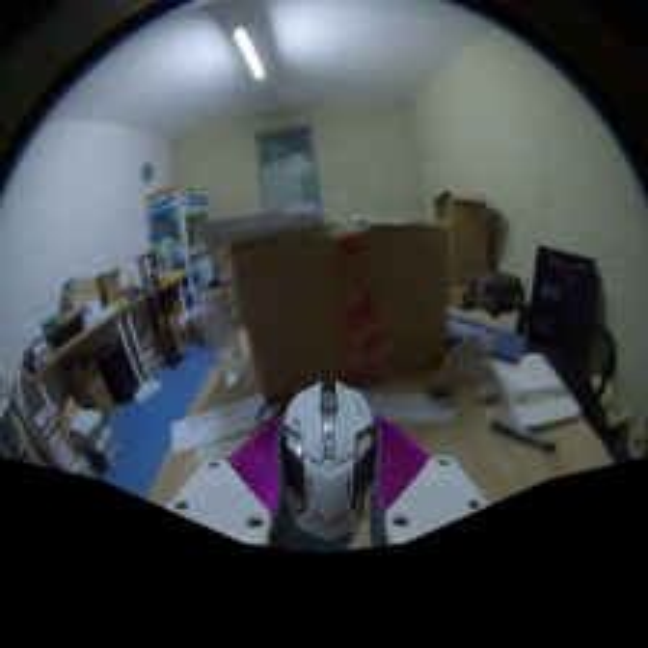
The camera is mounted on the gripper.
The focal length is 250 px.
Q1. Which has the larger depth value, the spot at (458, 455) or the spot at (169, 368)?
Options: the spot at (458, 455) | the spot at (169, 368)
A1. the spot at (169, 368)

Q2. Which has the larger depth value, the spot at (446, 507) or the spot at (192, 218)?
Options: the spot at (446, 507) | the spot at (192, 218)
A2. the spot at (192, 218)

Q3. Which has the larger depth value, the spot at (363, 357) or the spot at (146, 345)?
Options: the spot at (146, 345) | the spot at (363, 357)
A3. the spot at (146, 345)

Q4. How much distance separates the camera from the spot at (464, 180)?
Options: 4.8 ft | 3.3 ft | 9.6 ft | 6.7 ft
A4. 6.7 ft

